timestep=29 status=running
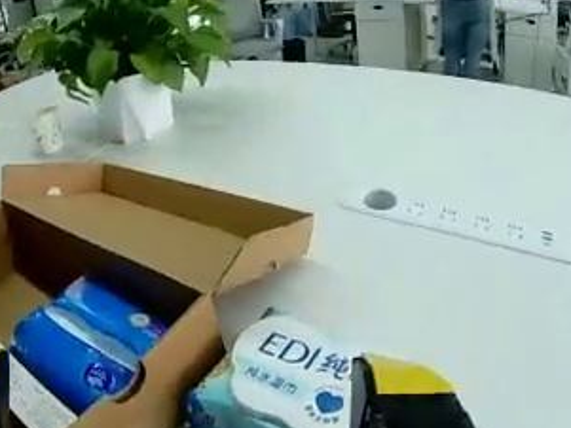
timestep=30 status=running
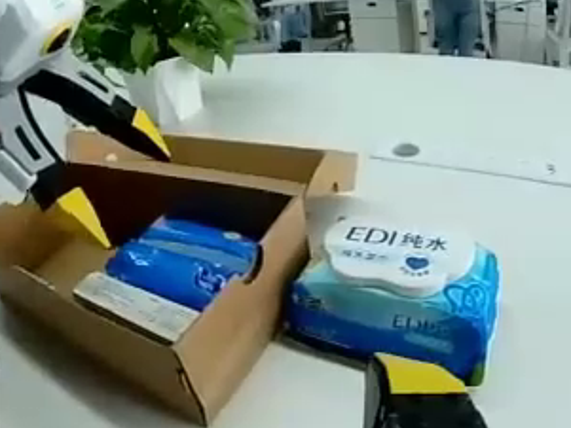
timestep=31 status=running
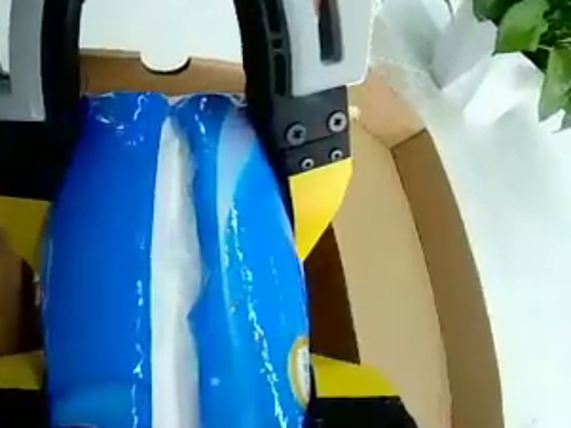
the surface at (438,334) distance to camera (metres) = 0.283
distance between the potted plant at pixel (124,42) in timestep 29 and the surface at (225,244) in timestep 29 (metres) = 0.393
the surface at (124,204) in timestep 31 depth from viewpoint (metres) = 0.086
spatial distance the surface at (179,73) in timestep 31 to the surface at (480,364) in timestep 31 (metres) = 0.289
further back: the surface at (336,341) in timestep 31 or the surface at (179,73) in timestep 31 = surface at (179,73) in timestep 31
